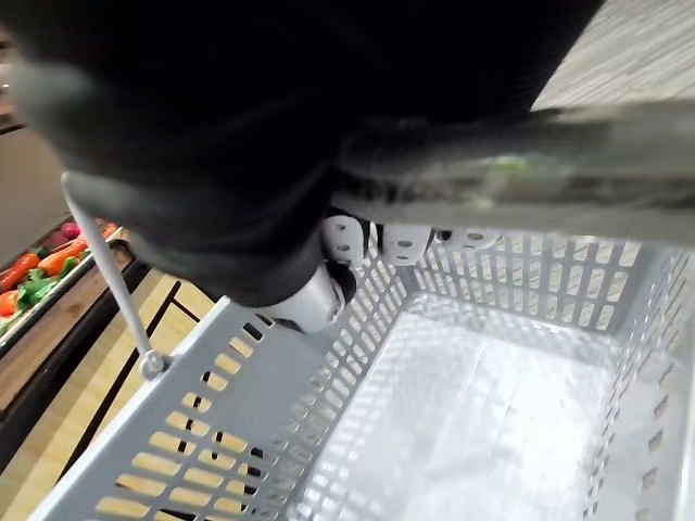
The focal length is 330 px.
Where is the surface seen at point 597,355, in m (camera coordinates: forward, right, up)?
(0.270, 0.214, -0.069)

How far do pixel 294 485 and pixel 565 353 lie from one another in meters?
0.262

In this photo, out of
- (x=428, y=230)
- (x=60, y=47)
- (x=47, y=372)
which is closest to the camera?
(x=60, y=47)

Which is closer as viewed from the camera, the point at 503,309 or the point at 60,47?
the point at 60,47

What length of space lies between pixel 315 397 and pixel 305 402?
0.56 inches

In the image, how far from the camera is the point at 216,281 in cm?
7.5

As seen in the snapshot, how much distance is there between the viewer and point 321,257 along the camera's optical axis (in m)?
0.096

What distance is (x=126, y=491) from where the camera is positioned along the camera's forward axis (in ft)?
0.535

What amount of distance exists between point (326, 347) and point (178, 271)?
23.0 centimetres

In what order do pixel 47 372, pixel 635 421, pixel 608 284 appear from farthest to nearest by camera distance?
1. pixel 47 372
2. pixel 608 284
3. pixel 635 421

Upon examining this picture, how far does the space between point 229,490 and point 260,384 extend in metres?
0.082

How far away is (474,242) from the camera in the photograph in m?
0.104

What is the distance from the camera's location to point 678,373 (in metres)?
0.111

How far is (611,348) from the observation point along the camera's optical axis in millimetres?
268

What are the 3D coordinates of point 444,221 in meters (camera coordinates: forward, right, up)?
(0.059, 0.019, 0.009)

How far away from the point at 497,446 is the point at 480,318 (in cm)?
11.6

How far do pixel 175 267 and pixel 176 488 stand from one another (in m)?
0.213

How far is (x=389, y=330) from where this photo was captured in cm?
35.2

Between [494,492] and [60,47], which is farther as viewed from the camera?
[494,492]

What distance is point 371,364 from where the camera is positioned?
1.121 feet

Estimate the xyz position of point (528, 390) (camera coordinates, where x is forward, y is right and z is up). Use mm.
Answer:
(280, 162, -101)

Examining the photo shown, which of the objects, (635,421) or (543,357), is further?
(543,357)

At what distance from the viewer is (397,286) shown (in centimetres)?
35.0
